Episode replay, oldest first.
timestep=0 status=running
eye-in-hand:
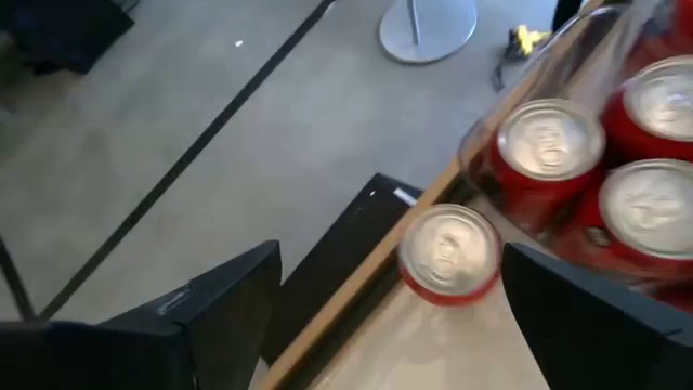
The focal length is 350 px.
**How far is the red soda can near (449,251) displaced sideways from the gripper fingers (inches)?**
1.9 right

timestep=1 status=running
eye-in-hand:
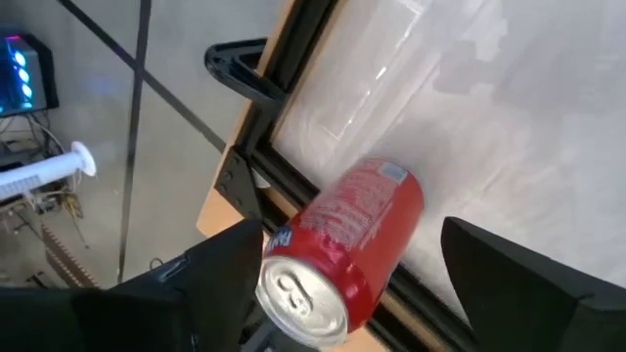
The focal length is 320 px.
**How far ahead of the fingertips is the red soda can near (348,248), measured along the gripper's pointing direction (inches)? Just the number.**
1.4

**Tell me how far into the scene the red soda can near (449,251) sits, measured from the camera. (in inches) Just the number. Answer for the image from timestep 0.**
8.1

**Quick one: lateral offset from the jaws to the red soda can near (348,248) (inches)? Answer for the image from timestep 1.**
0.2 right

